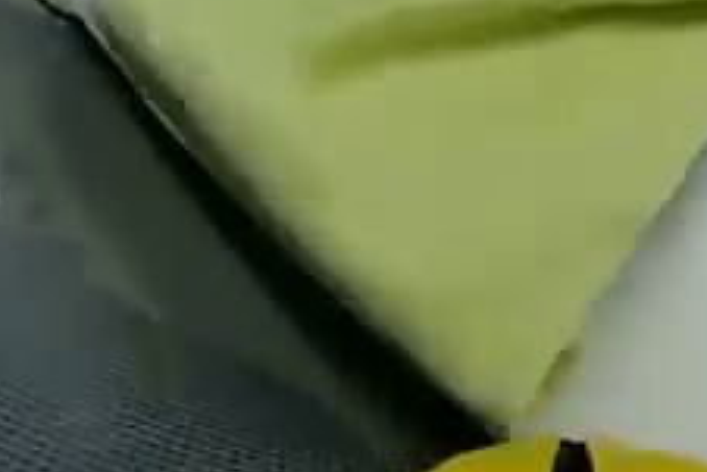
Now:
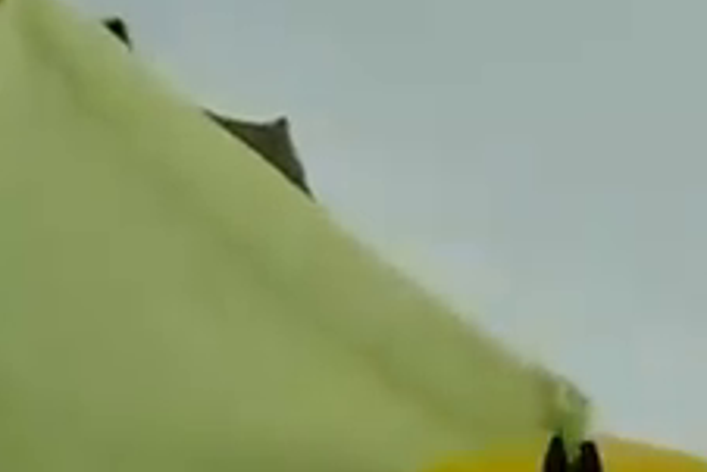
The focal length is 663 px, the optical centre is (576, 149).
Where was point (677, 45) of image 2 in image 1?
out of view
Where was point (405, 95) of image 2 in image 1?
out of view
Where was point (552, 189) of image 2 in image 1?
out of view
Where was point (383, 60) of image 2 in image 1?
out of view
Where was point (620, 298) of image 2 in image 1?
out of view
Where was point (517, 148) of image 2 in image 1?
out of view
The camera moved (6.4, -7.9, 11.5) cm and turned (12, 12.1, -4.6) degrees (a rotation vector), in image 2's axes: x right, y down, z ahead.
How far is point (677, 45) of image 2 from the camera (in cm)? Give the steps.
Same point in image 1: out of view, so can't triangulate
Depth by eye: about 22.9 cm
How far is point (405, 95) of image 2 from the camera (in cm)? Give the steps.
Same point in image 1: out of view, so can't triangulate
Depth by eye: about 20.9 cm
